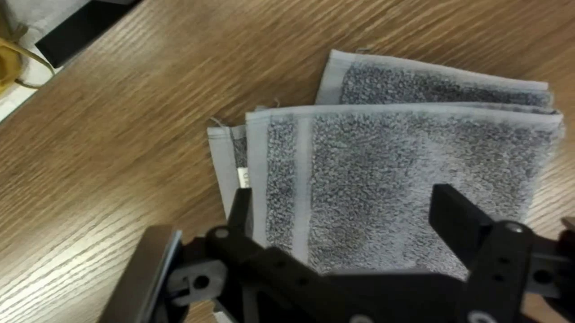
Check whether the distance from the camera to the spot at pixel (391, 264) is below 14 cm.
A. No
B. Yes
A

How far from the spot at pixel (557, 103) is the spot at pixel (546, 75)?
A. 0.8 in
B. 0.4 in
A

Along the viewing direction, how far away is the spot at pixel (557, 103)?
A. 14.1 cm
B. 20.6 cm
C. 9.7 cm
B

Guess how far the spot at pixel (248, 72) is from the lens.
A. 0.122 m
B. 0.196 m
B

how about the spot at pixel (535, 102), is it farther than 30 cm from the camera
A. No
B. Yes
A

